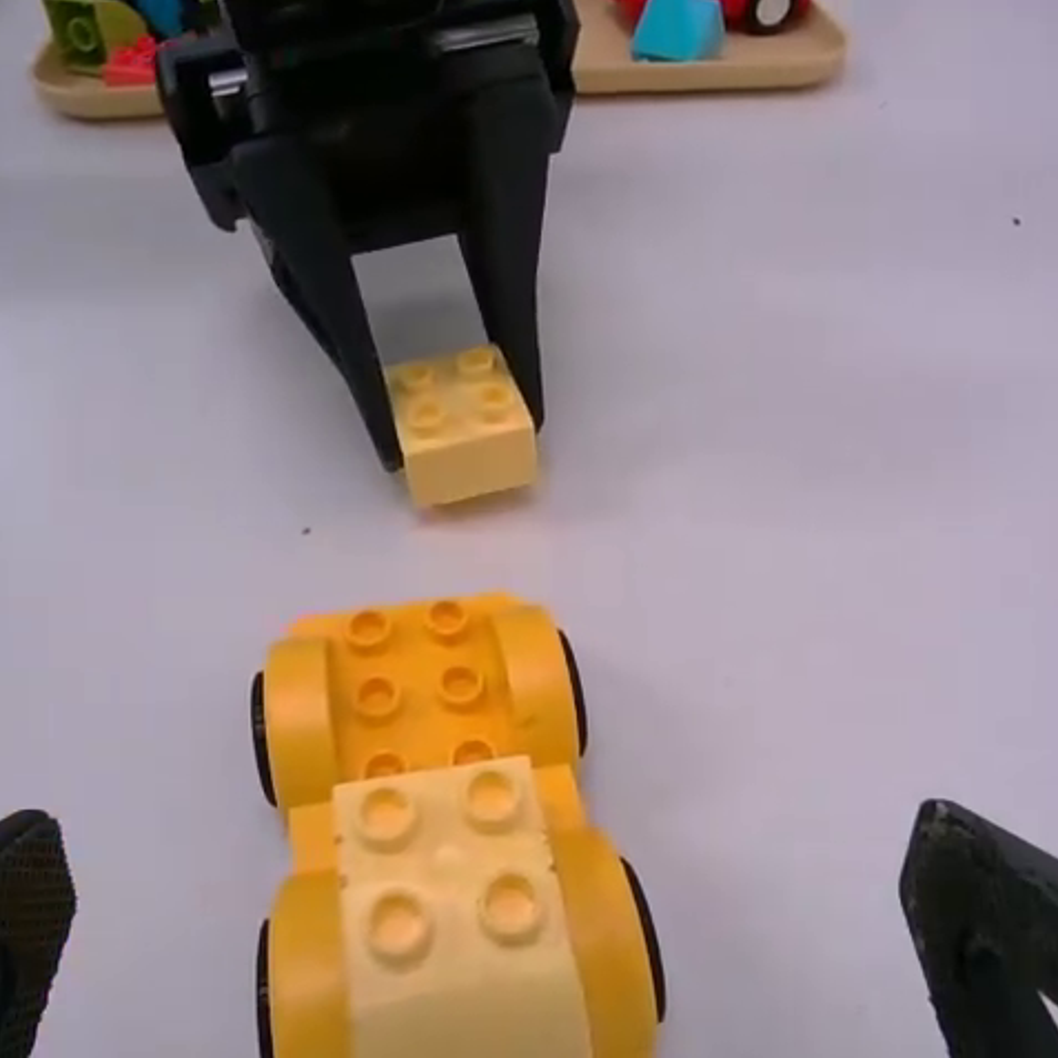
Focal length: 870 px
Input: If a function returns true when its first argument is nearer the camera, does `check(the teal block located at x=679, y=27, the yellow lego block located at x=458, y=404)` return true?
Output: no
Input: Interpolating halfway from the teal block located at x=679, y=27 toward the yellow lego block located at x=458, y=404, is the new point to the left or right of where you started?
Output: left
Input: Is a leftward move in the image the correct choice for getting from the teal block located at x=679, y=27 to the yellow lego block located at x=458, y=404?
Output: yes
Input: Compared with the teal block located at x=679, y=27, does the yellow lego block located at x=458, y=404 need the focus ring turned more toward minimum focus?
Output: yes
Input: Using top-left origin pixel coordinates, which of the yellow lego block located at x=458, y=404 or the teal block located at x=679, y=27 has the minimum vertical coordinate?
Output: the teal block
